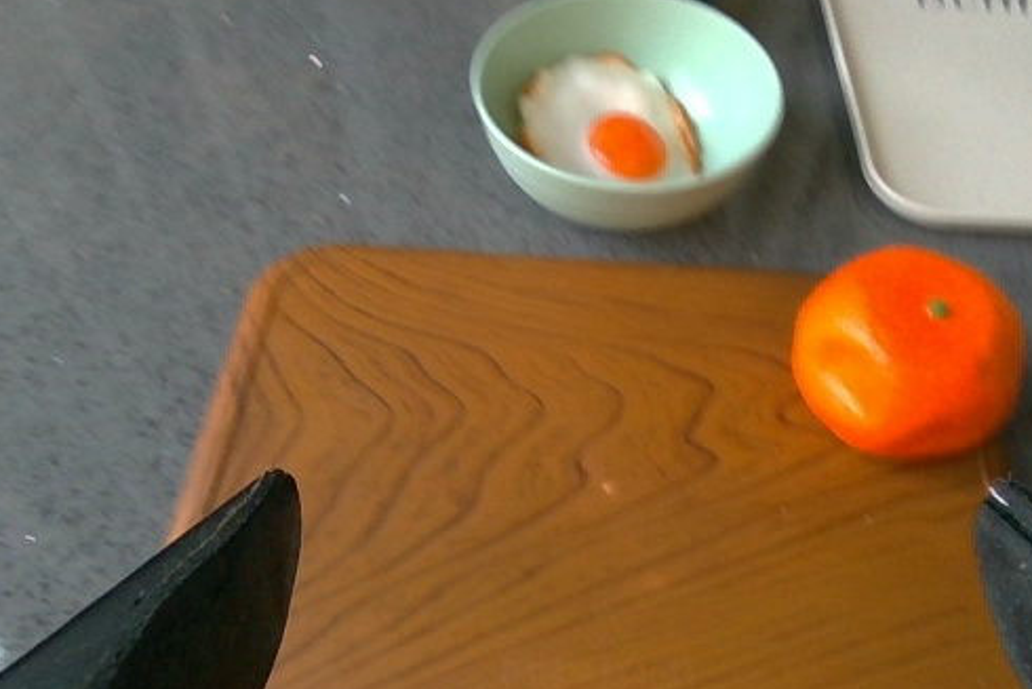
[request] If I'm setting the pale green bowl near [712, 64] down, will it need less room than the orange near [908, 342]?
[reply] no
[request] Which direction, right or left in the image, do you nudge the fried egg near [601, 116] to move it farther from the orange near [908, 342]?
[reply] left
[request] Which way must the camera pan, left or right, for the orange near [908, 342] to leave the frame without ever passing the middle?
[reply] left
